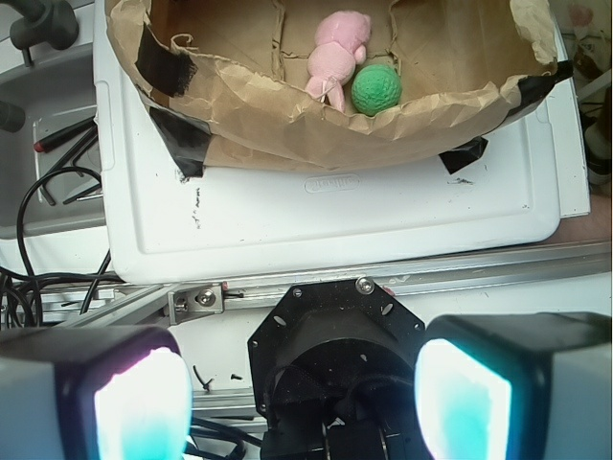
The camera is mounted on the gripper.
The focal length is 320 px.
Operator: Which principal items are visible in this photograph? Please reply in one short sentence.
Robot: The photograph shows a pink toy, a green ball, an open brown paper container, black tape, a white plastic lid, a grey tray, black cables and a metal rail.
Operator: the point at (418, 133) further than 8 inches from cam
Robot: No.
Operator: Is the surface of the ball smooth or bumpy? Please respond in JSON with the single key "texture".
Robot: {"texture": "bumpy"}
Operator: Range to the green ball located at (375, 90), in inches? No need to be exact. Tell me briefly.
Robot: Looks like 10 inches.
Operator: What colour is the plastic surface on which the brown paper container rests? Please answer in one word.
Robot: White
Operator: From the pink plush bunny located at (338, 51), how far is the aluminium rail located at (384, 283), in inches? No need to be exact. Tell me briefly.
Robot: 8 inches or so.
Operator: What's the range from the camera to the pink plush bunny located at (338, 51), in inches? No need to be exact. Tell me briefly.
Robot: Roughly 9 inches from the viewpoint.
